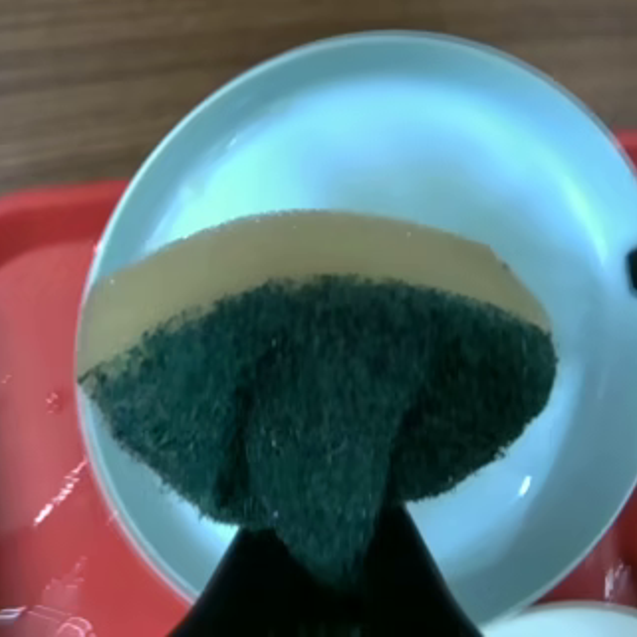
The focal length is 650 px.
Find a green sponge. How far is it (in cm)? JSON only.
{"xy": [320, 397], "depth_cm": 7.1}
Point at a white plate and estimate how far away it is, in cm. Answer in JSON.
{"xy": [399, 124], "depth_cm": 20.6}
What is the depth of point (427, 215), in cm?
21.6
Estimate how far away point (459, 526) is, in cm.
22.2
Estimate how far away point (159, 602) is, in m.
0.199
